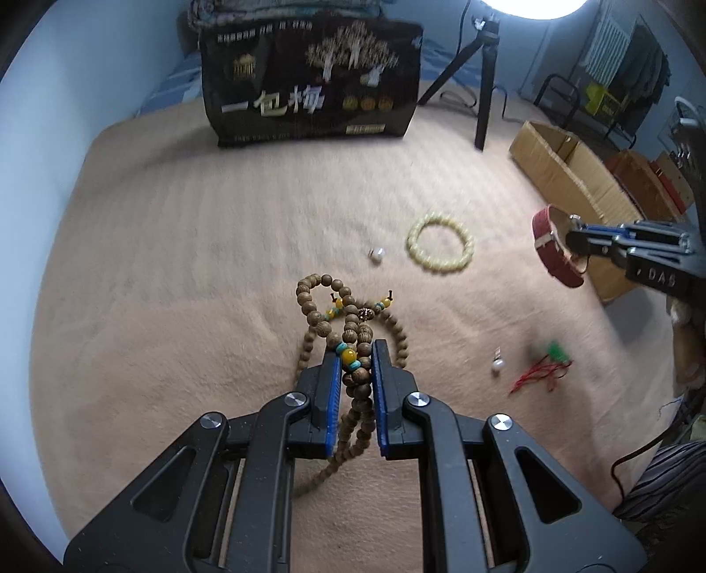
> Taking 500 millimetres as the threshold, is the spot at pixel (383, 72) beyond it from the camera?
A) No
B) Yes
A)
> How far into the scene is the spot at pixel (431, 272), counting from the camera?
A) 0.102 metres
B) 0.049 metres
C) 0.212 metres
C)
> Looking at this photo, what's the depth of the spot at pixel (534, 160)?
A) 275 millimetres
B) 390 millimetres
A)
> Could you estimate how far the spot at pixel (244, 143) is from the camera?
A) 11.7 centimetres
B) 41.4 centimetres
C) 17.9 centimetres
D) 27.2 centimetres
D)
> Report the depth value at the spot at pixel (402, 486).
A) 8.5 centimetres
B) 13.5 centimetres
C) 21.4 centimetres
B)
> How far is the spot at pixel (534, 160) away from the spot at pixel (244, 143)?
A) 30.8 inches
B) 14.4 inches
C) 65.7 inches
B)
